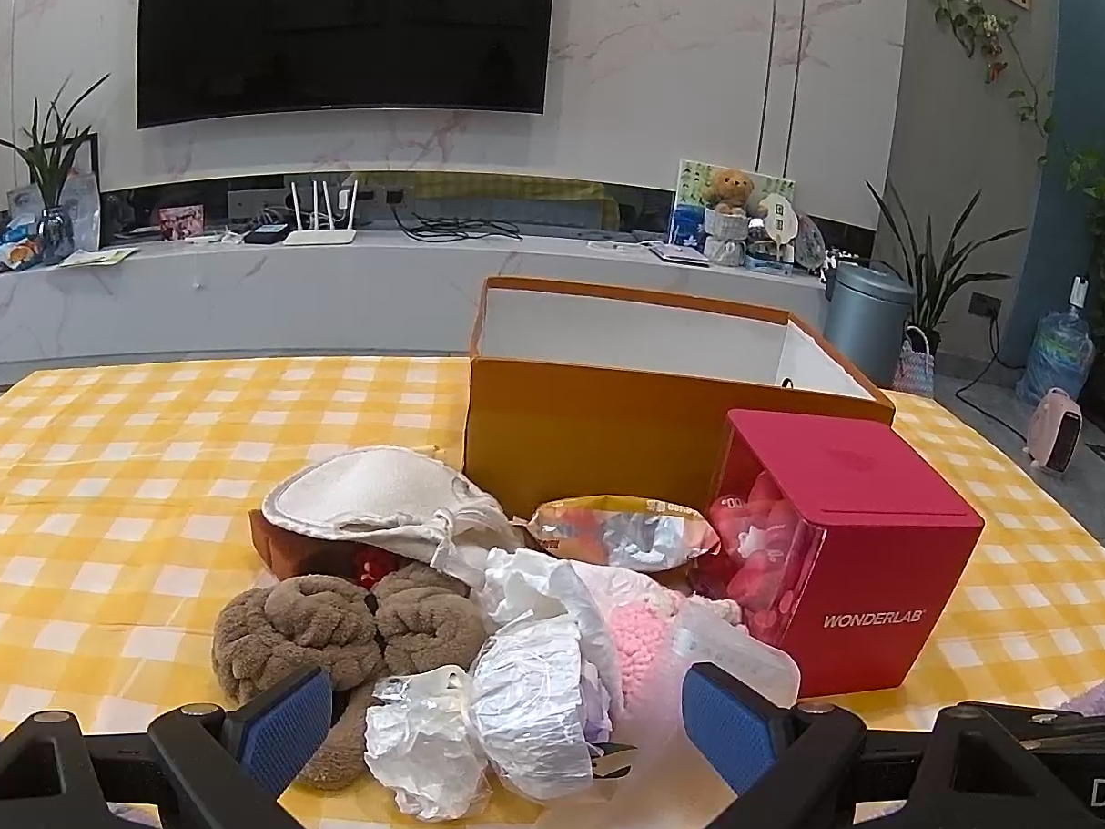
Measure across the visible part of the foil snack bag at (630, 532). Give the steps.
Actual size ≈ 10.7 cm
Opposite edges: (533, 515), (714, 547)
Apparent size = sqrt((714 - 533)^2 + (547 - 515)^2) = 184 px
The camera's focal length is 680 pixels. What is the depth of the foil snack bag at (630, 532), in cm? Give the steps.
Depth = focal length * actual size / apparent size = 680 * 10.7 / 184 = 39.5 cm
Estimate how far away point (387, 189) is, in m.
1.834
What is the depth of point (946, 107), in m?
1.663
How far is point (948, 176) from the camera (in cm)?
179.6
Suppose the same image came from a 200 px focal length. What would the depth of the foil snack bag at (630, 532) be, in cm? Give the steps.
Depth = focal length * actual size / apparent size = 200 * 10.7 / 184 = 11.6 cm
